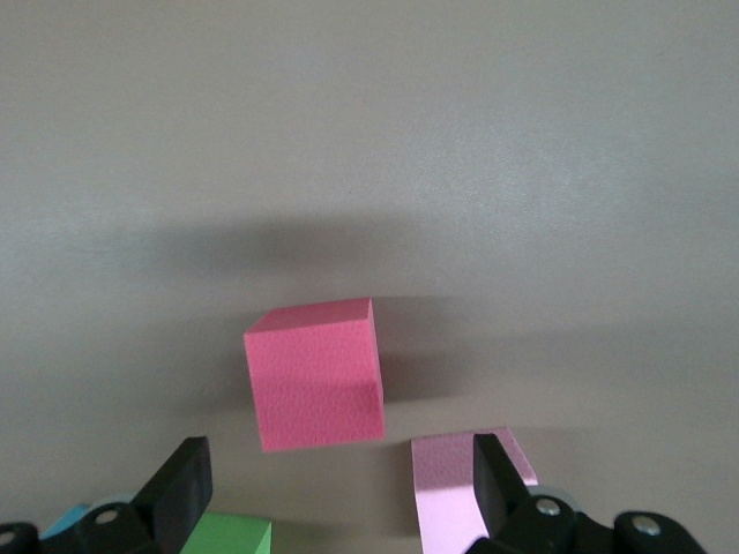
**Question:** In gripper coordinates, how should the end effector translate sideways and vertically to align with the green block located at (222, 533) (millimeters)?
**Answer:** left 80 mm, down 107 mm

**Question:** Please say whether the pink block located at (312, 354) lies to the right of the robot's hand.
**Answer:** no

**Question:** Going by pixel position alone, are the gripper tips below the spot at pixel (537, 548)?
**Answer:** no

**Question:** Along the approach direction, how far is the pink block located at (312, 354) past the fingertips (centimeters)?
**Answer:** roughly 5.0 cm

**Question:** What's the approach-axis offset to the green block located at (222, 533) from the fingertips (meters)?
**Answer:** roughly 0.094 m

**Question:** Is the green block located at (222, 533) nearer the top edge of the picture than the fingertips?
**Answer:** no

